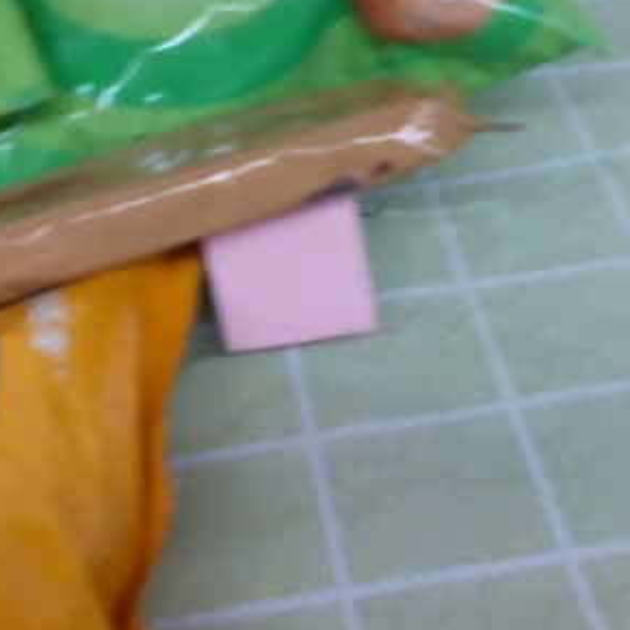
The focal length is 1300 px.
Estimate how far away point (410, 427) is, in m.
0.303
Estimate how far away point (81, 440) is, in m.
0.246
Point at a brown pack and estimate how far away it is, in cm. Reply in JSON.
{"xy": [174, 193], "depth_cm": 27.8}
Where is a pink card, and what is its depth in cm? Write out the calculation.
Pixel: (291, 276)
Edges: (207, 290), (369, 261)
Apparent size = √((369 − 207)² + (290 − 261)²) = 165 px
Physical size ≈ 3.8 cm
Depth = focal length × physical size / apparent size = 1300 × 3.8 / 165 = 29.9 cm
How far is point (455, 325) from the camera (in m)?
0.326
